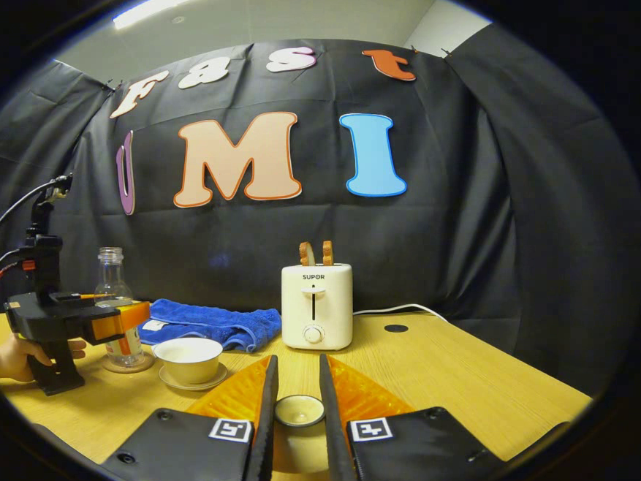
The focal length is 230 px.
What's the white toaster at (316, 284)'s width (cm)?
12 centimeters.
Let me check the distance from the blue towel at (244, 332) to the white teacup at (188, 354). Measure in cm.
16 centimeters.
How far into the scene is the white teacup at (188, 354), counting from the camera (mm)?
257 millimeters.
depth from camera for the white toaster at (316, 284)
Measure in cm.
38 centimeters.
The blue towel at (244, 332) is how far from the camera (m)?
0.41 meters.
